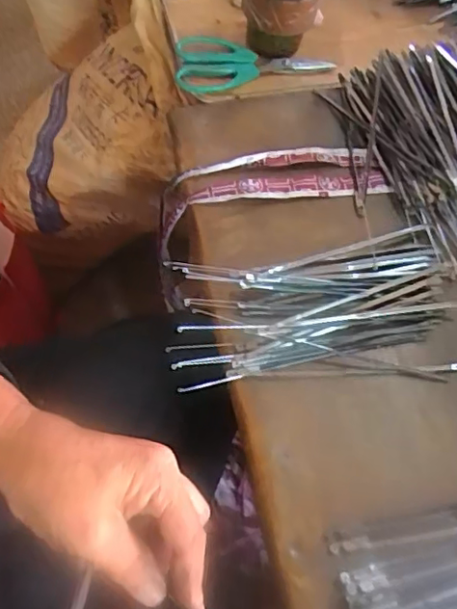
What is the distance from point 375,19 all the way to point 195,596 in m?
0.686

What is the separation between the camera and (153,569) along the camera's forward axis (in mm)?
303

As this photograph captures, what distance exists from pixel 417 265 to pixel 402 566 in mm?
244

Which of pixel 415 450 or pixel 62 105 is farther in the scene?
pixel 62 105

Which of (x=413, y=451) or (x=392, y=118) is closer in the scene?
(x=413, y=451)

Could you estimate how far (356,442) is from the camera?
1.496 feet

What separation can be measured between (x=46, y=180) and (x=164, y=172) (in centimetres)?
26.3

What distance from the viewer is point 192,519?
29.9 cm

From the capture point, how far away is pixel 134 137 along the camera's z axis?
0.750 metres

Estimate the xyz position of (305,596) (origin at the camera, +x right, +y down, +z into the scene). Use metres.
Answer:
(0.050, 0.192, 0.399)

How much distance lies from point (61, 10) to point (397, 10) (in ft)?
1.994

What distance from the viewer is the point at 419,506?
0.433 m

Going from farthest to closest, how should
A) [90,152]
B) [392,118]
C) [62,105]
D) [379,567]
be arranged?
[62,105], [90,152], [392,118], [379,567]

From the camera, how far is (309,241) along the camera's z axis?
0.529 meters

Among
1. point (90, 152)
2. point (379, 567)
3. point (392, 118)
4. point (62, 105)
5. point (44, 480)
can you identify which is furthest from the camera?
point (62, 105)

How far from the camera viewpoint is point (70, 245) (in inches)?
38.86

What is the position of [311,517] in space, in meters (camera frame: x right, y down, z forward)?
(0.059, 0.150, 0.422)

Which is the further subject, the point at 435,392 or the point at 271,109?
the point at 271,109

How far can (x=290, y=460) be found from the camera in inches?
17.35

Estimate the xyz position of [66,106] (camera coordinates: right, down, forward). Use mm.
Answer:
(-279, -341, 910)

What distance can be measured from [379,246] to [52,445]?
1.131 ft

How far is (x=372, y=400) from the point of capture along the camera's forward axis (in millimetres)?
471

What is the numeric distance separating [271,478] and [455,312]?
0.218 meters
